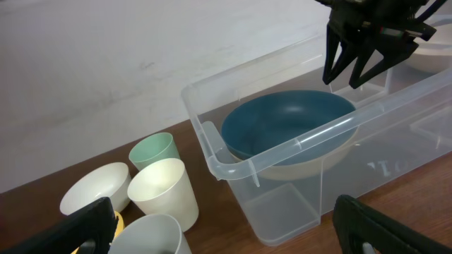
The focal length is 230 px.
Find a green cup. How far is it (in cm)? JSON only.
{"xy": [150, 147], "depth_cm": 40.1}
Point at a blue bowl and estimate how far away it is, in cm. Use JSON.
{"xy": [283, 113], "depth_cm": 42.0}
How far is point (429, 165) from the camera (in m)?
0.289
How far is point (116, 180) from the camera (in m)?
0.440
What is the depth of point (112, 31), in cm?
50.8
